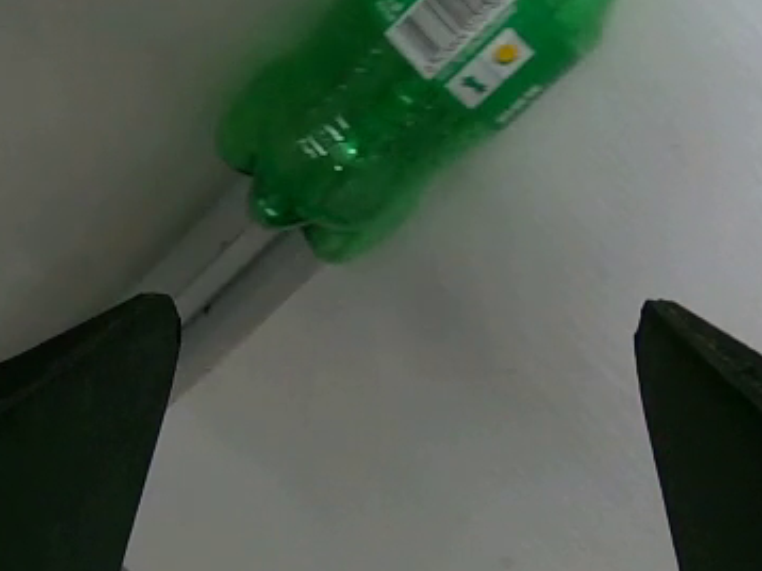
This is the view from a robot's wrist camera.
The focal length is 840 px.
Lateral offset direction of the metal rail seen at 194,269 relative to the TCP: left or right? Answer in JSON.
Answer:
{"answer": "left"}
how far from the green bottle seen at 450,45 are the gripper tips right now
Measure in millimetres. A rough figure will do. Answer in JSON.
Answer:
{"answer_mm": 93}
